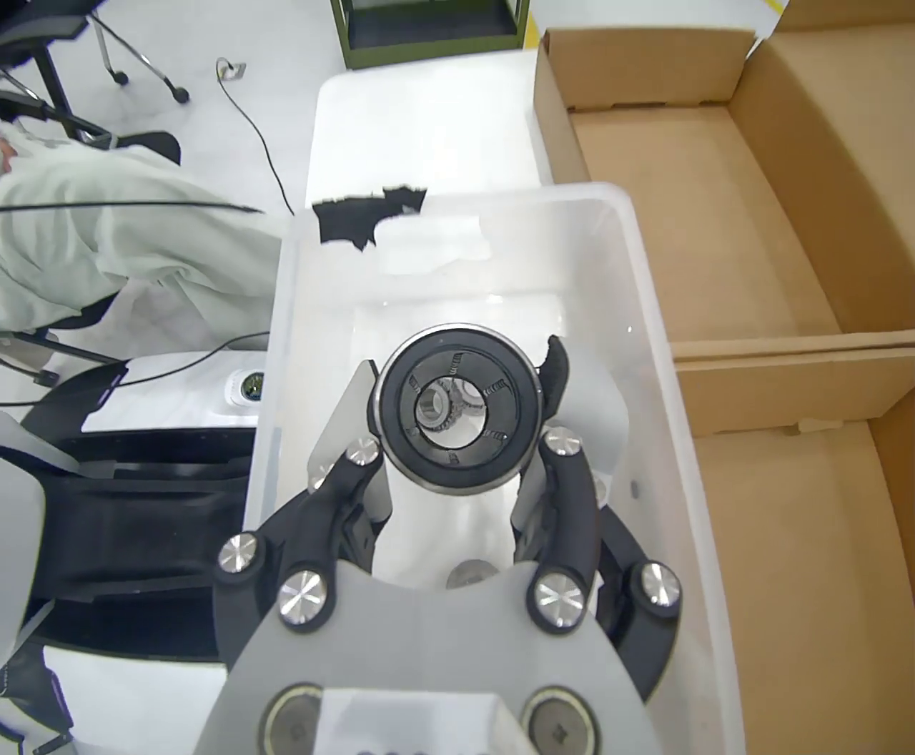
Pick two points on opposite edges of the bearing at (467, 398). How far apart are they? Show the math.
Real span ~ 4.9 cm
Edges: (404, 474), (513, 345)
Span in the image = sqrt((513 - 404)**2 + (474 - 345)**2) = 169 px
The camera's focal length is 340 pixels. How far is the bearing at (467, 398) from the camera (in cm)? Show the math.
Depth = focal length * real span / span in the image = 340 * 4.9 / 169 = 9.9 cm
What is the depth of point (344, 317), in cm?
28.2
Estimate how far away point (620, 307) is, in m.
0.183
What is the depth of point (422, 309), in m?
0.278
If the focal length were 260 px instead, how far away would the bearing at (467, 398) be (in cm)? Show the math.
Depth = focal length * real span / span in the image = 260 * 4.9 / 169 = 7.5 cm
